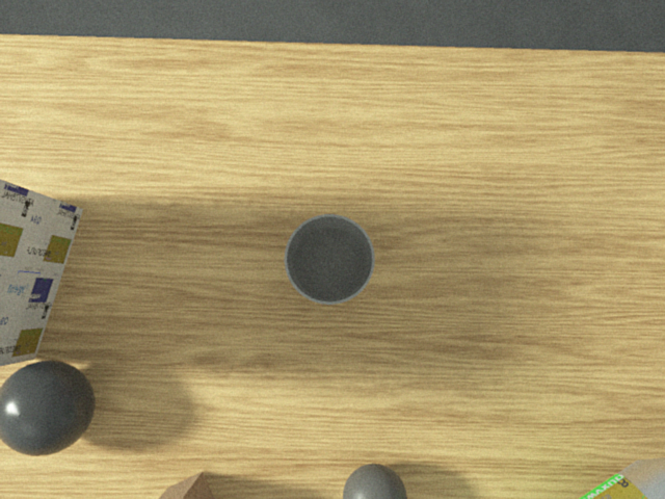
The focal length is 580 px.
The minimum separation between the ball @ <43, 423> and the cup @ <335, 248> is 6 inches.
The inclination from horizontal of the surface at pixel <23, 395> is 24°.
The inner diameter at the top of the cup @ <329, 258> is 2 inches.
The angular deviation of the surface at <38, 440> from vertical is 54°.
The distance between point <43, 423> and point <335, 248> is 8 inches.
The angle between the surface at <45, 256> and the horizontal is 90°.
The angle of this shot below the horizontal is 85°.
